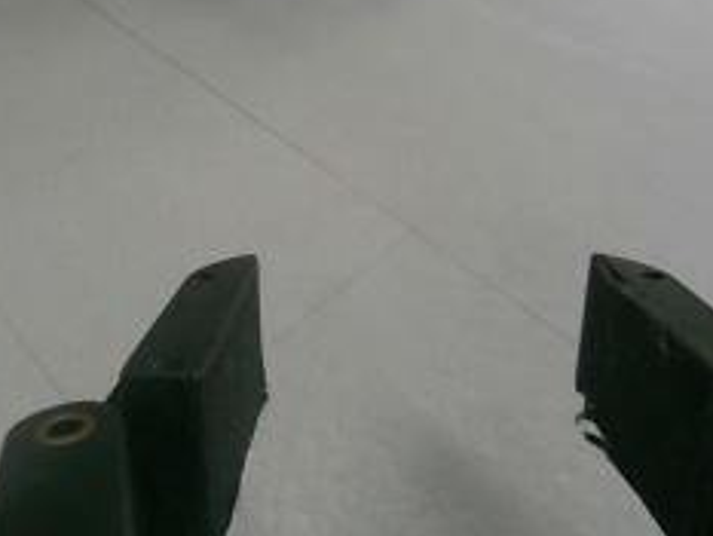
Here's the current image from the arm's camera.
[request] Which is the more faraway one, the surface at <460, 182> or the surface at <102, 372>?
[A] the surface at <460, 182>
[B] the surface at <102, 372>
[reply] [A] the surface at <460, 182>
[request] Checking: how far is the surface at <540, 188> from my camera right now?
[A] 2 inches
[B] 16 inches
[C] 7 inches
[D] 3 inches
[reply] [C] 7 inches
[request] Based on this photo, what's the distance between the surface at <540, 188> and the surface at <252, 136>? Roughly is fine.
[reply] 3 inches
[request] Less than 2.8 inches between the lens and the surface at <84, 289>?
[A] Yes
[B] No
[reply] [B] No
[request] From the camera, how far is the surface at <579, 307>?
[A] 6 inches
[B] 11 inches
[C] 18 inches
[reply] [A] 6 inches
[request] Guess how far the surface at <10, 393> is from the lens.
[A] 6 inches
[B] 4 inches
[C] 9 inches
[reply] [A] 6 inches
[request] Range to the surface at <252, 136>?
[A] 16 inches
[B] 8 inches
[C] 4 inches
[reply] [B] 8 inches
[request] Estimate how far the surface at <84, 289> lies from the surface at <579, 307> in the physical scene.
[A] 5 inches
[B] 22 inches
[C] 8 inches
[D] 13 inches
[reply] [A] 5 inches
